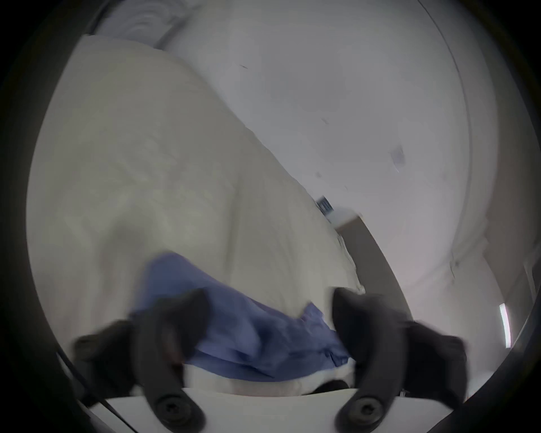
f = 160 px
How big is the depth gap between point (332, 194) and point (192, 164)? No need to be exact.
About 111cm
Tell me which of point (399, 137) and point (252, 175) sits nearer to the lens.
Point (252, 175)
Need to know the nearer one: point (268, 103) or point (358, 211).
Point (268, 103)
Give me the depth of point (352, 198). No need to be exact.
About 140cm
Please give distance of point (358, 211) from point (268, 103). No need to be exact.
About 129cm
